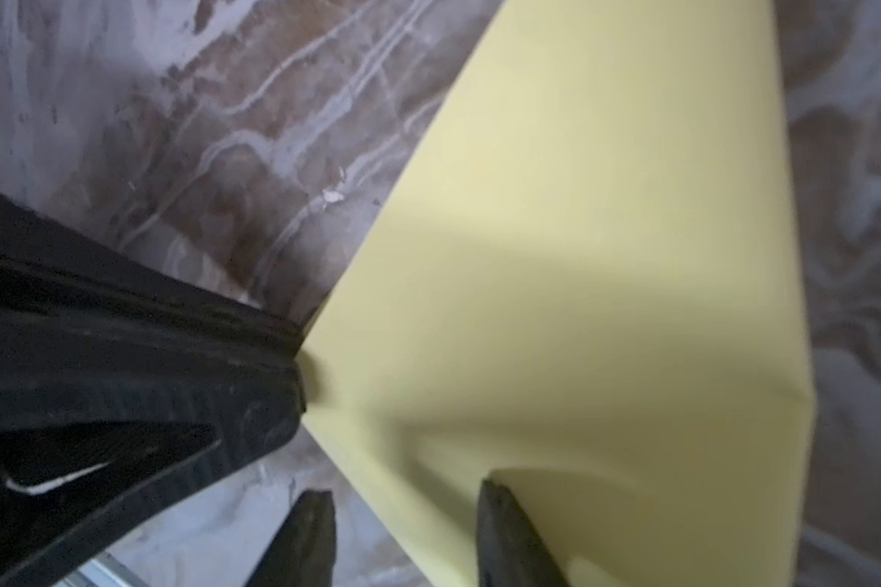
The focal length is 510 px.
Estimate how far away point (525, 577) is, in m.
0.071
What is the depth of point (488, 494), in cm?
9.0
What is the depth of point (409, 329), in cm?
10.3
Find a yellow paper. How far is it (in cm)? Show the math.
Location: (556, 335)
Edge pixels: (368, 236), (792, 222)
Apparent size = sqrt((792 - 368)^2 + (236 - 222)^2) = 424 px
True size: about 7.0 cm
Distance from the camera = focal length * true size / apparent size = 510 * 7.0 / 424 = 8.4 cm
